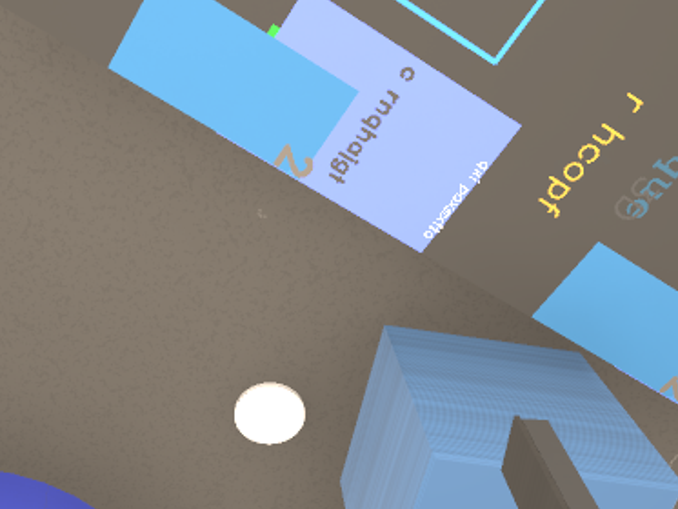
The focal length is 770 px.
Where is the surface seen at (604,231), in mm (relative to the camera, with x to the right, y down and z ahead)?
(59, -5, 186)

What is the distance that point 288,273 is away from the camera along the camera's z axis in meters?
0.198

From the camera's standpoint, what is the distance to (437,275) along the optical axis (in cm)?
20.4

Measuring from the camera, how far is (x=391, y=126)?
169 millimetres

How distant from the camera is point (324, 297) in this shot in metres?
0.202

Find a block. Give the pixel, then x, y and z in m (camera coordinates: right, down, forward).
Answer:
[457, 499], at (0.024, 0.051, 0.165)

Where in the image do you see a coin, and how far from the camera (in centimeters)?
(269, 413), 21.3 centimeters

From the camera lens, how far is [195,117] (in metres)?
0.161

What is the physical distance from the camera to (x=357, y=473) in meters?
0.211

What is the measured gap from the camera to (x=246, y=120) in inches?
6.43

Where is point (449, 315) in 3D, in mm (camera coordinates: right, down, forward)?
(28, 16, 209)

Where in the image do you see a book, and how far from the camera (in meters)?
(575, 68), 0.169 meters

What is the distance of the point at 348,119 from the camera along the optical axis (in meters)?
0.166
